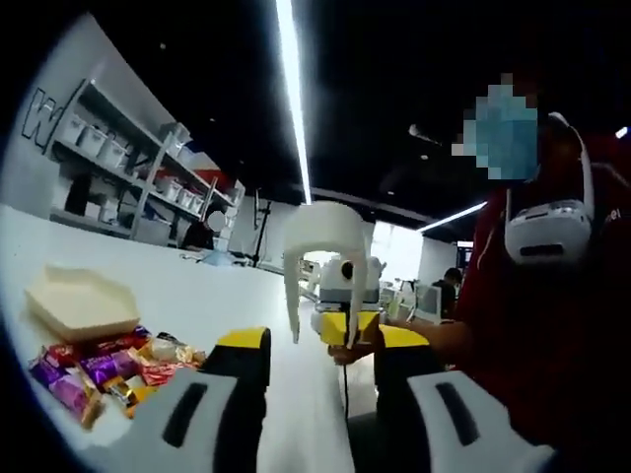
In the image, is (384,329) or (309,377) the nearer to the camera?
(384,329)

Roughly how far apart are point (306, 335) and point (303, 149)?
300.0 centimetres

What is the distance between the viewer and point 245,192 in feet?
18.150

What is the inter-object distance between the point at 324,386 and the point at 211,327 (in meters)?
0.226

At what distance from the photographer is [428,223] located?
494.2 centimetres

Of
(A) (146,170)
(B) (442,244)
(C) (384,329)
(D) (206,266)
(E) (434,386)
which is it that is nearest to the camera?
(E) (434,386)

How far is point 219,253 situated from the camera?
1.231 meters

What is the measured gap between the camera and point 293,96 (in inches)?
73.13

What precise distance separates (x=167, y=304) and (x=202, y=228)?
2021 millimetres

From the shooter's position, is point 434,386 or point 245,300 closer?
point 434,386

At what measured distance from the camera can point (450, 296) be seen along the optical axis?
1.756 meters

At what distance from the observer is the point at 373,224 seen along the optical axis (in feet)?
19.080

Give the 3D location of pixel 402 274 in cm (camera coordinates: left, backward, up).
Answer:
(-234.0, -544.5, -105.0)

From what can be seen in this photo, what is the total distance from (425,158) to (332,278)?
10.476 ft

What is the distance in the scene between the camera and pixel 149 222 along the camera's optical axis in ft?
6.113

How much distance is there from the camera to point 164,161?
7.217 ft

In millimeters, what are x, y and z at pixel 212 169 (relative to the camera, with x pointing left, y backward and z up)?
(2331, -3940, 1462)

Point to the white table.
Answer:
(198,296)
